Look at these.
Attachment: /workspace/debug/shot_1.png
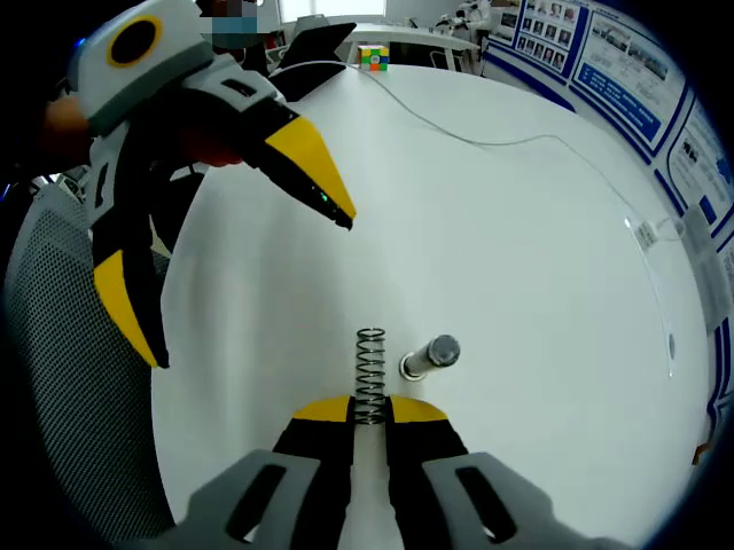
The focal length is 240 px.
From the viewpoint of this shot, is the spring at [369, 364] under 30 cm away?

yes

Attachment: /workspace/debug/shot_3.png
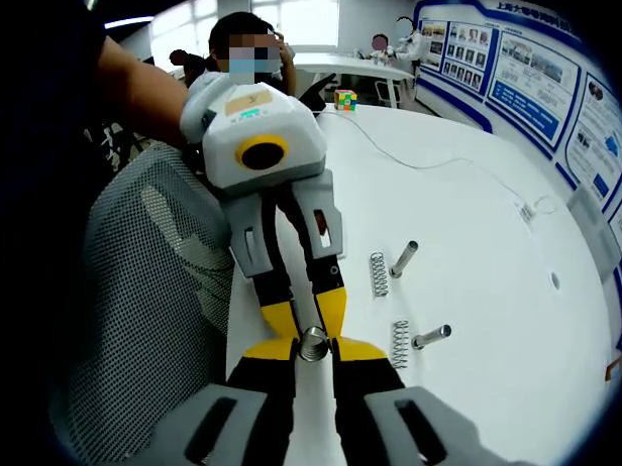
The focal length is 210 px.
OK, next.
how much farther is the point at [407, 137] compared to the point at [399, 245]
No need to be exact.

Looks like 20 cm.

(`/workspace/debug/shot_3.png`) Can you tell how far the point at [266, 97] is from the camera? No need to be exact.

Looks like 9 cm.

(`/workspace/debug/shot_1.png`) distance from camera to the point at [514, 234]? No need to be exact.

The point at [514, 234] sits about 17 cm away.

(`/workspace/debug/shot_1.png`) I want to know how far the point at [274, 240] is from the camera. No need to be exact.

Close to 16 cm.

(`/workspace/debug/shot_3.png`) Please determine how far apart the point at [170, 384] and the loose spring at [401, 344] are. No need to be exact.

They're about 24 cm apart.

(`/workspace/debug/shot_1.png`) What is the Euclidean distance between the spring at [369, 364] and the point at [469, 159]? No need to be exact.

That's roughly 22 cm.

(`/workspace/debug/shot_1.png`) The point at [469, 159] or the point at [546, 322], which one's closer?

The point at [546, 322] is nearer.

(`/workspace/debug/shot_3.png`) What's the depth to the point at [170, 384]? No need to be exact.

The camera is 13 cm from the point at [170, 384].

